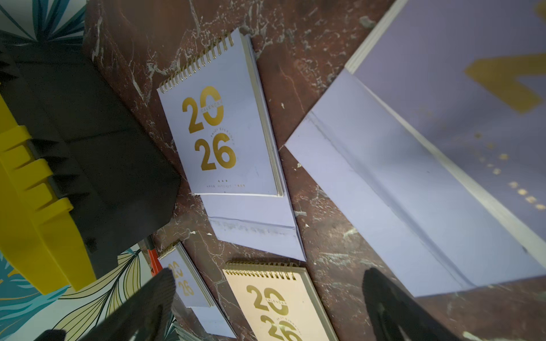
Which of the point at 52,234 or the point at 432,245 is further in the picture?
the point at 52,234

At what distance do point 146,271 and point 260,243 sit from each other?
25.44 inches

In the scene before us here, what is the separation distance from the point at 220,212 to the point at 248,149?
120 millimetres

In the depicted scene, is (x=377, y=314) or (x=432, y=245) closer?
(x=377, y=314)

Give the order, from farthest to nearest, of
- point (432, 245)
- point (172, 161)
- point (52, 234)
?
point (172, 161), point (52, 234), point (432, 245)

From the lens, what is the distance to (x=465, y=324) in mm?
142

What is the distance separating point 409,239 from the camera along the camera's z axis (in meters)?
0.142

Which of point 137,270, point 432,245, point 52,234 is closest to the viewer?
point 432,245

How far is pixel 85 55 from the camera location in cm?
36.7

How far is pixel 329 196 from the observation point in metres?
0.169

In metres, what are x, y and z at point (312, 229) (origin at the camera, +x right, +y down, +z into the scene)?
(0.038, 0.054, 0.193)

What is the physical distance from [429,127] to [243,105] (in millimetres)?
134

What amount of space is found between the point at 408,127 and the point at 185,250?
42.6 cm

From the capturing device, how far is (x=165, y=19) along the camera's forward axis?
0.213 m

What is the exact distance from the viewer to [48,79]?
28.8 centimetres

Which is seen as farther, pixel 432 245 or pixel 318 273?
pixel 318 273

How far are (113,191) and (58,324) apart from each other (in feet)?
1.887

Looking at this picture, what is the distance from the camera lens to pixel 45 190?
0.190 meters

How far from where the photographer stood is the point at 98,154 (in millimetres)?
254

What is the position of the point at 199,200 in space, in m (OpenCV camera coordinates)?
(-0.117, 0.044, 0.303)

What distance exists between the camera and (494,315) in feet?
0.429

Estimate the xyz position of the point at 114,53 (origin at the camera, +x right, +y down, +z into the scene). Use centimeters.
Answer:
(-25.8, -17.8, 30.3)

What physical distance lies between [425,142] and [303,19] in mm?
110
